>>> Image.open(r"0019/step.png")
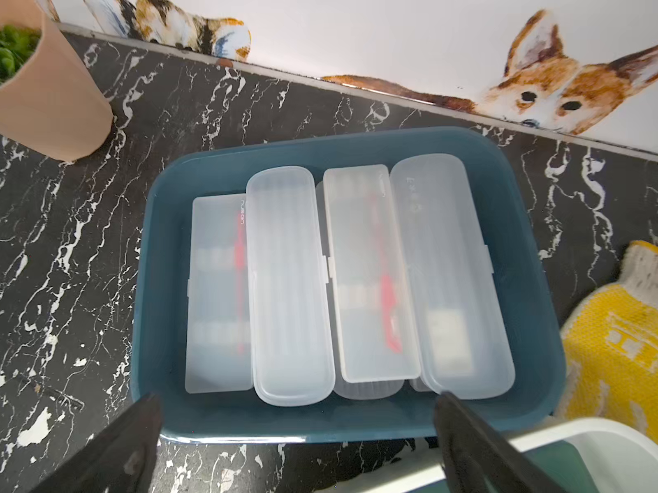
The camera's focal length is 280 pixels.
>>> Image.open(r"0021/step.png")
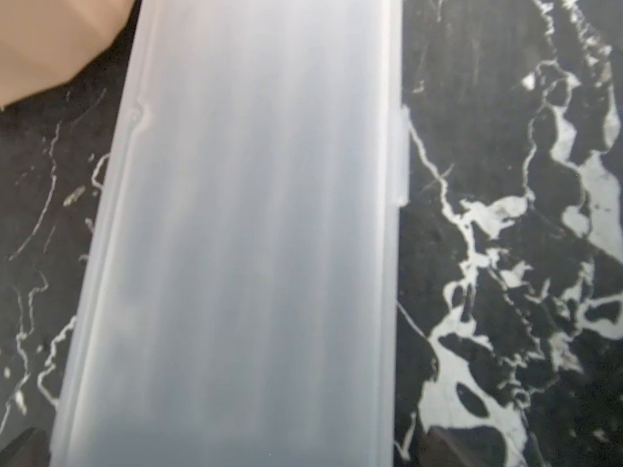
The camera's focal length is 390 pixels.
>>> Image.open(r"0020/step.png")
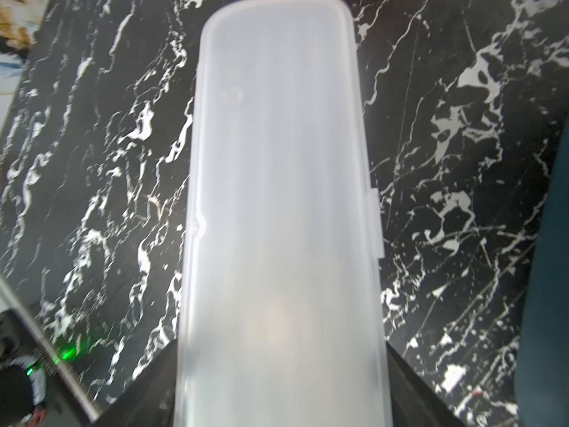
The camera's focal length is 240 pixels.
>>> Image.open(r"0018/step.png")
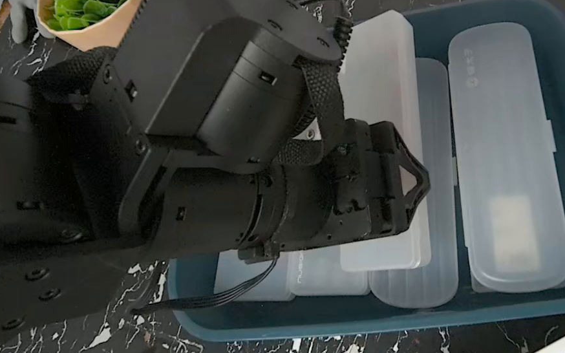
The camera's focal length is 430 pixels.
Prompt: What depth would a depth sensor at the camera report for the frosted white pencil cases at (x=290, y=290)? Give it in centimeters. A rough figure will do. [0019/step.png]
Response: roughly 27 centimetres

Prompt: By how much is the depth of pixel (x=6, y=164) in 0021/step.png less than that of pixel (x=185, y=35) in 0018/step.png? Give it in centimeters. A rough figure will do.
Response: 5 centimetres

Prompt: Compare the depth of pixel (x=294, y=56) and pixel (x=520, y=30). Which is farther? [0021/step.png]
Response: pixel (x=520, y=30)

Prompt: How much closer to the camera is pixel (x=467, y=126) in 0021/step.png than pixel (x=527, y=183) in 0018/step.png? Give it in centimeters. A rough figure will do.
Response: 18 centimetres

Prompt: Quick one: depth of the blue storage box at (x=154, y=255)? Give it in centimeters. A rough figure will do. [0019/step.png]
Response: roughly 25 centimetres

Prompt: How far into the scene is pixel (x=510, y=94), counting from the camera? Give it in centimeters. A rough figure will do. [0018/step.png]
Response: roughly 33 centimetres

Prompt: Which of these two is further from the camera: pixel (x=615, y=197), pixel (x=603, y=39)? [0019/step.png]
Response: pixel (x=615, y=197)

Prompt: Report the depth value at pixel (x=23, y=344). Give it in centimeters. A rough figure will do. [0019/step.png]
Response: roughly 28 centimetres

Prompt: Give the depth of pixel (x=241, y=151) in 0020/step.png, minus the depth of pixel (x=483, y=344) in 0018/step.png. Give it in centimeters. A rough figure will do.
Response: -24 centimetres

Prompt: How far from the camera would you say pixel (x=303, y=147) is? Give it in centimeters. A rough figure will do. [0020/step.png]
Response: roughly 10 centimetres

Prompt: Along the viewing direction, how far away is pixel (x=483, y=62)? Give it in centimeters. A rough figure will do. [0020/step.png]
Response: roughly 17 centimetres

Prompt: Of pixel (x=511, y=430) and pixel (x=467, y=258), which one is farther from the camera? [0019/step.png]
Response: pixel (x=467, y=258)

